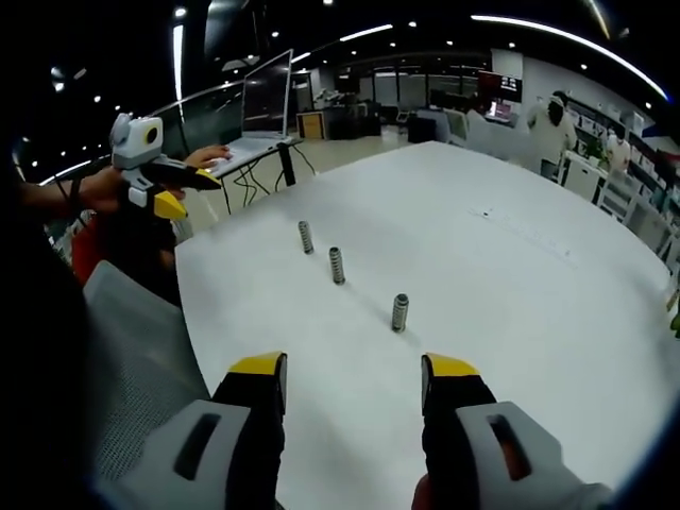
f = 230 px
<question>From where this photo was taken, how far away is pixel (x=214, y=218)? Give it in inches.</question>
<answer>Its depth is about 90.1 inches.</answer>
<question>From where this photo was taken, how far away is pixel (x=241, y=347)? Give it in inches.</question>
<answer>Its depth is about 9.8 inches.</answer>
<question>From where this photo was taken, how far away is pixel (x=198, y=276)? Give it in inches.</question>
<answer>Its depth is about 14.2 inches.</answer>
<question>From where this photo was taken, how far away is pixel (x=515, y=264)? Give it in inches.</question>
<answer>Its depth is about 12.2 inches.</answer>
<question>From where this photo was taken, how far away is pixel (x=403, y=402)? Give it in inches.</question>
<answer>Its depth is about 7.4 inches.</answer>
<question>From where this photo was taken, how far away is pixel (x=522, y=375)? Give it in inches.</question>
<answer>Its depth is about 6.9 inches.</answer>
